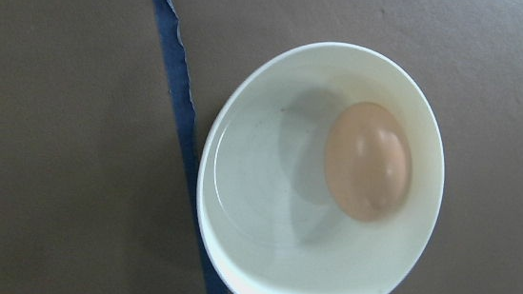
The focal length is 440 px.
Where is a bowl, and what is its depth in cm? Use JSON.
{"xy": [306, 264], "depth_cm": 21.9}
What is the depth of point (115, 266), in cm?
19.5
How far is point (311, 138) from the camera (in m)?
0.232
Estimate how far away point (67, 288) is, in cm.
18.7
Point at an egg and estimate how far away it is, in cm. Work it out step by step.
Location: (367, 156)
Endpoints: (367, 103), (367, 221)
Span in the image = 221 - 103 = 118 px
Actual span ≈ 5.7 cm
Distance from the camera = focal length · actual span / span in the image = 440 · 5.7 / 118 = 21.3 cm
